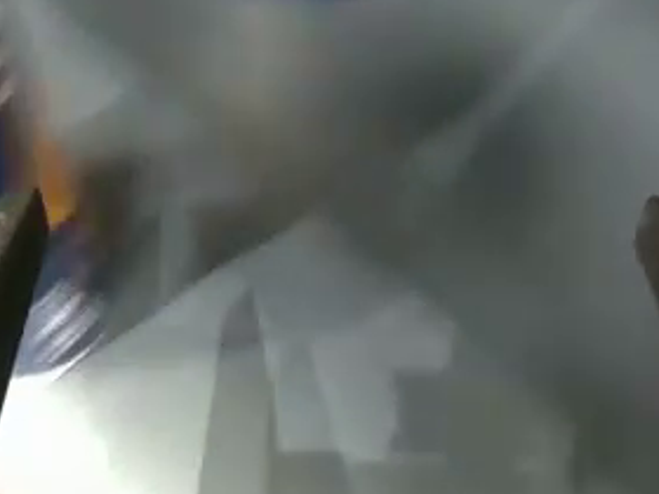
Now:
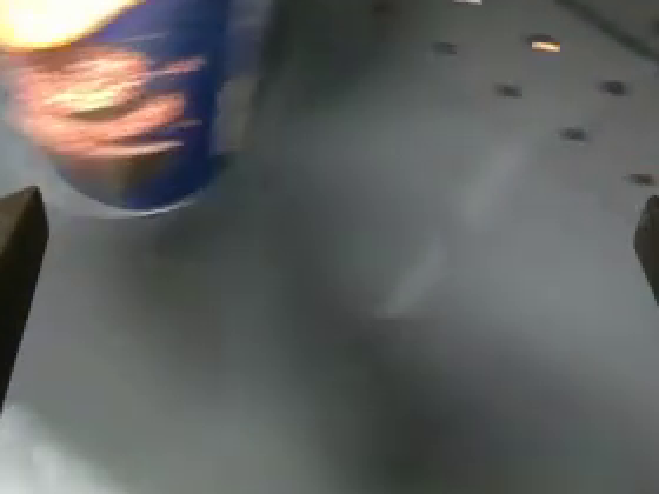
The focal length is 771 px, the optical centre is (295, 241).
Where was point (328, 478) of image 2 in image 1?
[458, 203]
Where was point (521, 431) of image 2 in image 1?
[623, 179]
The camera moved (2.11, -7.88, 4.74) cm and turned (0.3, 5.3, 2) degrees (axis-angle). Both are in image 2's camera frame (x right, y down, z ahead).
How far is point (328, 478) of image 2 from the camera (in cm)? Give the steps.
Match in image 1: (458, 203)
Lens distortion: small
Corrected for the turn = (458, 203) rotated by (-0.3, -5.3, -2) degrees = (383, 203)
Parallax in y = 203 − 478 = -275 px
Pixels from centre = 203 − 241 = -38 px
Depth = (focal length × move down − pixels from centre × move ahead) ÷ parallax = (771 × (-7.88) − (-38) × 4.74) ÷ (-275) = (-6075.48 − (-180.12)) ÷ (-275) = -5895.36 ÷ (-275) = 21.4 cm
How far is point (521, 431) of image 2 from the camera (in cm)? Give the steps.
Match in image 1: (623, 179)
Lens distortion: small
Corrected for the turn = (623, 179) rotated by (-0.3, -5.3, -2) degrees = (539, 175)
Parallax in y = 175 − 431 = -256 px
Pixels from centre = 175 − 241 = -66 px
Depth = (focal length × move down − pixels from centre × move ahead) ÷ parallax = (771 × (-7.88) − (-66) × 4.74) ÷ (-256) = (-6075.48 − (-312.84)) ÷ (-256) = -5762.64 ÷ (-256) = 22.5 cm
